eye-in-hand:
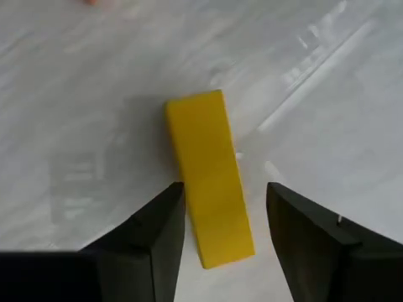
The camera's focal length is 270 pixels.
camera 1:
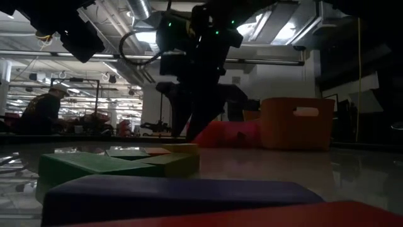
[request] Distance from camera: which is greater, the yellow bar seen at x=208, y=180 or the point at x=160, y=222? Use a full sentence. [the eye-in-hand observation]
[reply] Between the yellow bar seen at x=208, y=180 and the point at x=160, y=222, the object deeper in the scene is the yellow bar seen at x=208, y=180.
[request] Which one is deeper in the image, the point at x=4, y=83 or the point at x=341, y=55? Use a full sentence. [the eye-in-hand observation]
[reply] Comparing the point at x=341, y=55 with the point at x=4, y=83, the object at greater depth is the point at x=341, y=55.
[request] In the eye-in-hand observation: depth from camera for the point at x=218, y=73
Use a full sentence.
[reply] The z-distance from the camera to the point at x=218, y=73 is 0.129 metres.
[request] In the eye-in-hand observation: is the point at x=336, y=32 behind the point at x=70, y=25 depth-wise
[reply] yes
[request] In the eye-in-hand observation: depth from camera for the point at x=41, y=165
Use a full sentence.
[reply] Seen from the camera, the point at x=41, y=165 lies at a depth of 0.119 metres.
